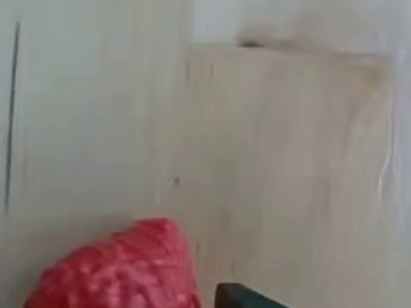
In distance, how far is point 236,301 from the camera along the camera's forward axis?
9.9cm

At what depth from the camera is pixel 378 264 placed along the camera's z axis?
132 mm

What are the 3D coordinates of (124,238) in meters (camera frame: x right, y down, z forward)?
(-0.015, 0.016, 0.108)

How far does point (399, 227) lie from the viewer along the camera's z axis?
133mm

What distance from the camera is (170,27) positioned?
121mm

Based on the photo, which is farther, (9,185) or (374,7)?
(374,7)

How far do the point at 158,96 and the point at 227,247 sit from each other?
1.34 inches

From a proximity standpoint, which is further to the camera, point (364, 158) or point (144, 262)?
point (364, 158)

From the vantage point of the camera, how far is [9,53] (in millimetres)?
111

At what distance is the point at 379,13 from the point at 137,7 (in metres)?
0.051

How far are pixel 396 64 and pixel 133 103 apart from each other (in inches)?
2.20

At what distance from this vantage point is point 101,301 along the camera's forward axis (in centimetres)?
9.7

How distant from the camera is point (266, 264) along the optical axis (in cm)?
12.5

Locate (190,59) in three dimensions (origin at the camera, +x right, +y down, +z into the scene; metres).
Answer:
(-0.004, -0.019, 0.122)

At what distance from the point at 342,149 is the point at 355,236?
0.018m

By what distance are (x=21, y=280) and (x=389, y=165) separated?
80 mm

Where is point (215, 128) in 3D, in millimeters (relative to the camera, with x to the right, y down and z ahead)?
(1, -5, 123)

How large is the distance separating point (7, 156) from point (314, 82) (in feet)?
0.213

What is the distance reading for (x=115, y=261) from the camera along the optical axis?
0.334 ft

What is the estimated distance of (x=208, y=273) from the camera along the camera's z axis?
0.396 ft

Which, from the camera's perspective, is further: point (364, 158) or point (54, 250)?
point (364, 158)
